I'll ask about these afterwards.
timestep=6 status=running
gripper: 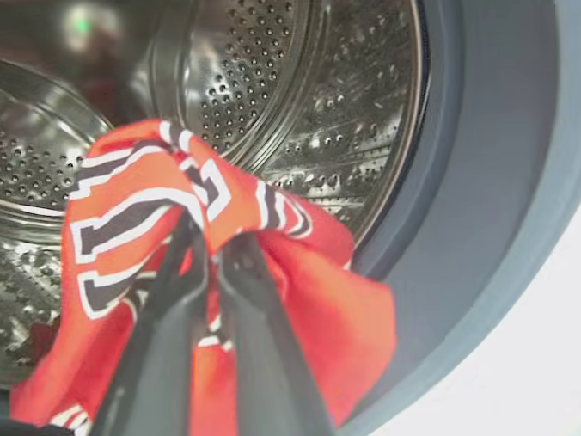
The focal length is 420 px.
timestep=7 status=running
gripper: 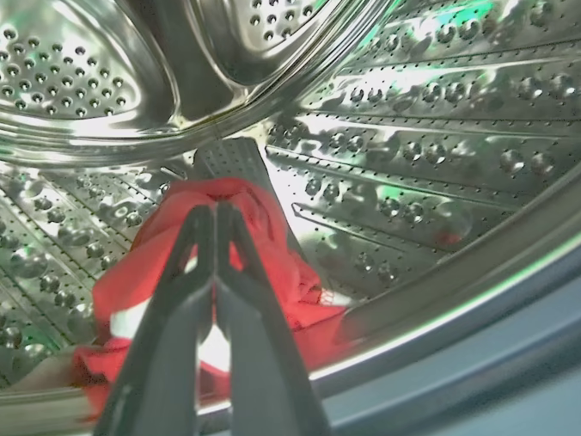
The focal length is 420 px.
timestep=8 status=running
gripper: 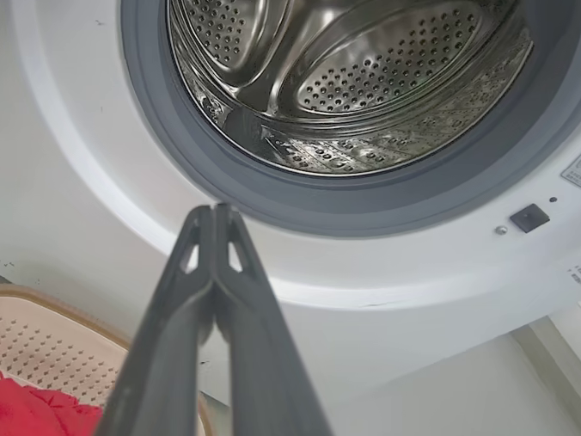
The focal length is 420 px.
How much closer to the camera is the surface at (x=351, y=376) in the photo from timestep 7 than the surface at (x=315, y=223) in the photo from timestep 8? 20.9 cm
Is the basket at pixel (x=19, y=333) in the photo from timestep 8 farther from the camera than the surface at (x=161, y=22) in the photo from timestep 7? yes
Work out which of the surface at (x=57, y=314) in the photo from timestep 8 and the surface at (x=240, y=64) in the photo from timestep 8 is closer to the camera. the surface at (x=57, y=314) in the photo from timestep 8
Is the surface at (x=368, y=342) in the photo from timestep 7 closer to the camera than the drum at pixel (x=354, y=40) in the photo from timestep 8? yes
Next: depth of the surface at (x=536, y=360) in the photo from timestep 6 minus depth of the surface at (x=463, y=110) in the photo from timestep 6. 4.5 cm
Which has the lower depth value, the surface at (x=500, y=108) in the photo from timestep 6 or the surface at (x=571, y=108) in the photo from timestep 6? the surface at (x=571, y=108) in the photo from timestep 6
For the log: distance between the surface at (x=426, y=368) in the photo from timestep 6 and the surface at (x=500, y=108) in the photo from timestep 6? 13.3 cm
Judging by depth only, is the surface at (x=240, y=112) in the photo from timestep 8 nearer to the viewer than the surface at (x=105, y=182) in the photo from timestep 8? no
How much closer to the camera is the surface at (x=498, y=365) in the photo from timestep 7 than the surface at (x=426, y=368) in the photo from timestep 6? 6.6 cm
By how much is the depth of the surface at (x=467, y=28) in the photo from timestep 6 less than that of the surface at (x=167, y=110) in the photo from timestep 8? 15.4 cm
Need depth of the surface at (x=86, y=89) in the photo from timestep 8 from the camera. 32.9 cm
